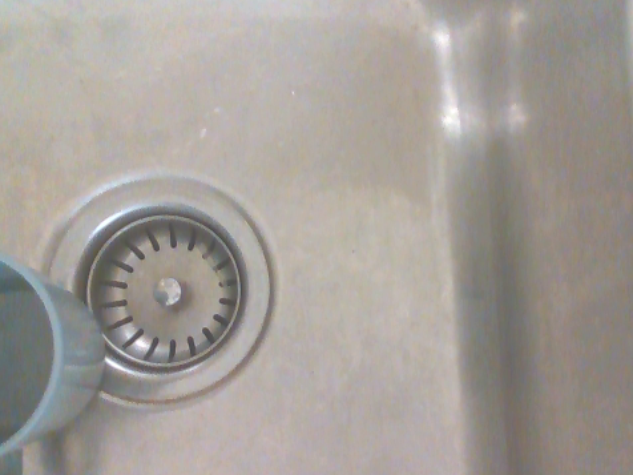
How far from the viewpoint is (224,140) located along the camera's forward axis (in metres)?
0.397

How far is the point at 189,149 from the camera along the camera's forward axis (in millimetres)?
396

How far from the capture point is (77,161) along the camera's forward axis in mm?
398

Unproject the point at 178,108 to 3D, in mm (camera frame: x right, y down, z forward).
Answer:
(-67, -63, 399)

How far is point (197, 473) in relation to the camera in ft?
1.239

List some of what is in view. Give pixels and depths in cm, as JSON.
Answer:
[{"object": "drain", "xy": [166, 292], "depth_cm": 38.8}]

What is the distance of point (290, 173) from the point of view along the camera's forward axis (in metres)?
0.394

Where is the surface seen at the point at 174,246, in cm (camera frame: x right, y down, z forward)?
(-6.8, 0.5, 39.1)

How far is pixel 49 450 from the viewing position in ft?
1.252

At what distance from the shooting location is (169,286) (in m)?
0.388

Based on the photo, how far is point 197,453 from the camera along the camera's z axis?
37.9 cm
